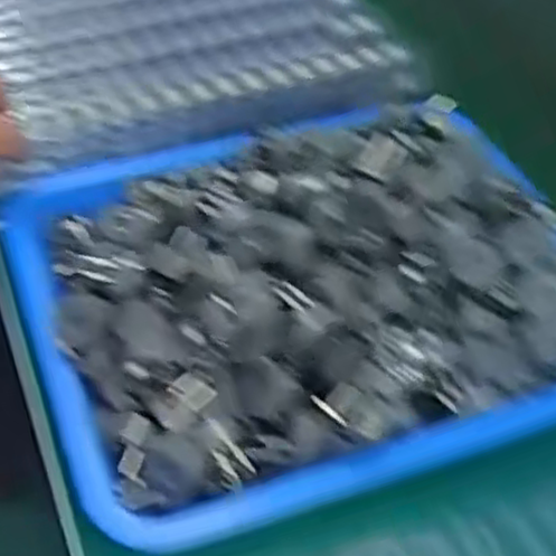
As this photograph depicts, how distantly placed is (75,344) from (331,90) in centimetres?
28.4

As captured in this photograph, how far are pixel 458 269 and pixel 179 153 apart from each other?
0.675 feet

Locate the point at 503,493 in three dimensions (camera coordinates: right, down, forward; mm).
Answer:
(107, 103, 397)

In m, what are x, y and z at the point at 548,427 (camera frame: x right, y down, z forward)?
(0.135, 0.075, 0.420)

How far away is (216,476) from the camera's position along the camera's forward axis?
0.387 metres

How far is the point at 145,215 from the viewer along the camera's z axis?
45.7 centimetres

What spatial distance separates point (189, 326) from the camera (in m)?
0.394

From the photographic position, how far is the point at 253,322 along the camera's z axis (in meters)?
0.400

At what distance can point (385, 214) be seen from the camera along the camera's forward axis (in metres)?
0.453

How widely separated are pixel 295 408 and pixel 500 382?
0.376 feet

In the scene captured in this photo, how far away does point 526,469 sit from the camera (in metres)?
0.404

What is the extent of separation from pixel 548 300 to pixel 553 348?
0.027 m

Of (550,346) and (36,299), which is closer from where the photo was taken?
(550,346)

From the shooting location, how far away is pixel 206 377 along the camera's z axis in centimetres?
39.8

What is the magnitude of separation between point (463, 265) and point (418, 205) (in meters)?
0.042

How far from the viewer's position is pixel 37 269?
533 mm

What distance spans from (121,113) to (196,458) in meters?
0.281

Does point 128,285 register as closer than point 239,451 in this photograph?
No

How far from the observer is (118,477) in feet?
1.270

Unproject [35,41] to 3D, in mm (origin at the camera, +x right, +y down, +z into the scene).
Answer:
(-186, -181, 622)

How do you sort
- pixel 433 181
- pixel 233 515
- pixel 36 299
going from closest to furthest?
pixel 233 515 < pixel 433 181 < pixel 36 299

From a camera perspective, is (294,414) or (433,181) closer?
(294,414)

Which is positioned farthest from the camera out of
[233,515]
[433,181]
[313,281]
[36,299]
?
[36,299]
